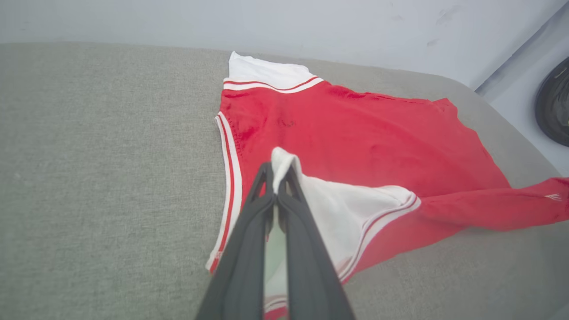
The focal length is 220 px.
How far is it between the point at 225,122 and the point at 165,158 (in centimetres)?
7.5

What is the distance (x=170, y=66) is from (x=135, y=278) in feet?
0.92

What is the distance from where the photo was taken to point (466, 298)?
220 mm

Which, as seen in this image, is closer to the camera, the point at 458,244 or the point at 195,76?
the point at 458,244

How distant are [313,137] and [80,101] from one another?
27.9 centimetres

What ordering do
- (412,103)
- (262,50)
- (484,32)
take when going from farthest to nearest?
(484,32) > (262,50) > (412,103)

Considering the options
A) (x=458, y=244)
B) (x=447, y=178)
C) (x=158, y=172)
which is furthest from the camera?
(x=447, y=178)

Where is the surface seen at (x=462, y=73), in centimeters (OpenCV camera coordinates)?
(74.4, -33.2, 87.6)

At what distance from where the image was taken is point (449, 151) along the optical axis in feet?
1.07

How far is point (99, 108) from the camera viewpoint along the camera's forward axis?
242 millimetres

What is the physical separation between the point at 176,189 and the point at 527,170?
57.0 cm

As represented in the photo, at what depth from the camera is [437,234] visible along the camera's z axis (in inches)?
9.60

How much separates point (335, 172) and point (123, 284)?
0.22 meters

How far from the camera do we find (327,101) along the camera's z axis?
13.06 inches

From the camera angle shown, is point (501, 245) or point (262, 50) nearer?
point (501, 245)

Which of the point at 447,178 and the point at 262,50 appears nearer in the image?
the point at 447,178

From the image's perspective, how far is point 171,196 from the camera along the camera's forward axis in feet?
0.65

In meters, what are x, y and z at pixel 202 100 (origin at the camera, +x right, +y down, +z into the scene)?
(-0.105, -0.069, 0.284)

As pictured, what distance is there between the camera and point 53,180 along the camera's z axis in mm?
183

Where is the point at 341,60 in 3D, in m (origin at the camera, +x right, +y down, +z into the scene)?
(0.182, -0.291, 0.681)

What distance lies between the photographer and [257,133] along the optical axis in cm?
25.7

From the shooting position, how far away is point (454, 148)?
0.34 meters

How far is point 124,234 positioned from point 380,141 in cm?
30.8
